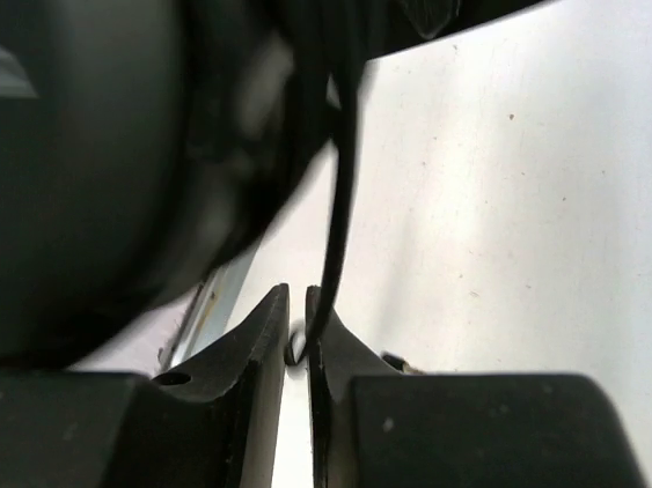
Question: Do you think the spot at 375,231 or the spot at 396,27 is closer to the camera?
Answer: the spot at 396,27

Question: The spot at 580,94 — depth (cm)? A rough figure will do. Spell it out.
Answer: forty-six centimetres

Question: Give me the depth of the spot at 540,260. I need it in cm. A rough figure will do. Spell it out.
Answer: thirty-nine centimetres

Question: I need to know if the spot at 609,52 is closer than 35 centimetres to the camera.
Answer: no

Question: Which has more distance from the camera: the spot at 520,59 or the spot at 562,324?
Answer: the spot at 520,59

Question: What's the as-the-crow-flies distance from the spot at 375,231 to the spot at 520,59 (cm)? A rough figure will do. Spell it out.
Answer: twenty-six centimetres

